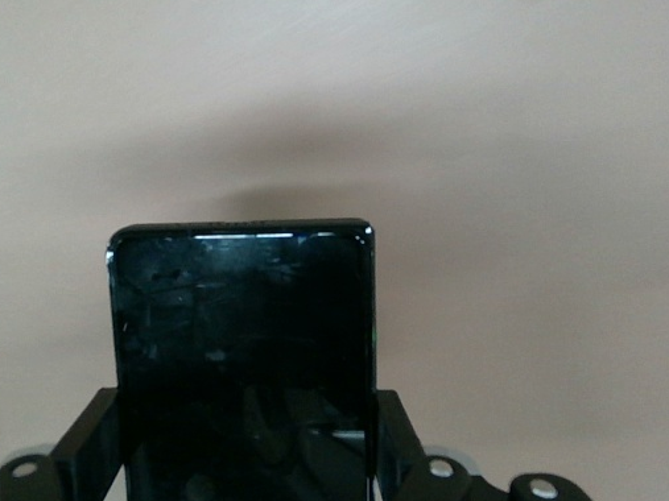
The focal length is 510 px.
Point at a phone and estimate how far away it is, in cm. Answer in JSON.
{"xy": [244, 322], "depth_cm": 13.0}
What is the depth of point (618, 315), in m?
0.246
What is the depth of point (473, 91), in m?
0.222
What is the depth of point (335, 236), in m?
0.129
